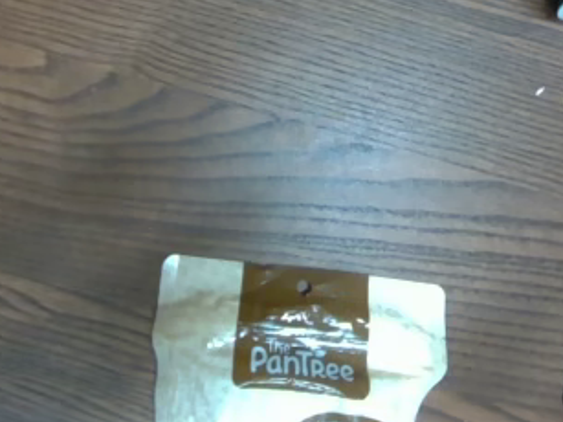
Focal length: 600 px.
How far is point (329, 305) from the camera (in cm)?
32.3
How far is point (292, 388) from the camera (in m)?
0.305
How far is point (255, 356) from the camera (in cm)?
30.7
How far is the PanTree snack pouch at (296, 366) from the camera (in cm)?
32.7
